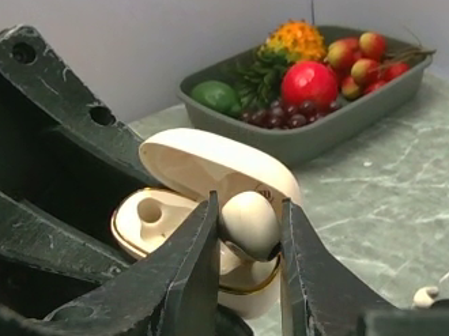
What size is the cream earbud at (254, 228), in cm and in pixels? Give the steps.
True size ≈ 1.6 cm
Opposite edges: (227, 202), (274, 248)
Size in pixels = √((274 - 227)² + (248 - 202)²) = 66 px
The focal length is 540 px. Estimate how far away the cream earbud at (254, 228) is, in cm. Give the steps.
Depth = focal length × true size / size in pixels = 540 × 1.6 / 66 = 13.1 cm
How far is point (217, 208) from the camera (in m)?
0.143
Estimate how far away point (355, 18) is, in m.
0.948
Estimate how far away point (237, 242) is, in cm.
13.5
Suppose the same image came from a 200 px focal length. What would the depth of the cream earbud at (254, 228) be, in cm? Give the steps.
Depth = focal length × true size / size in pixels = 200 × 1.6 / 66 = 4.8 cm
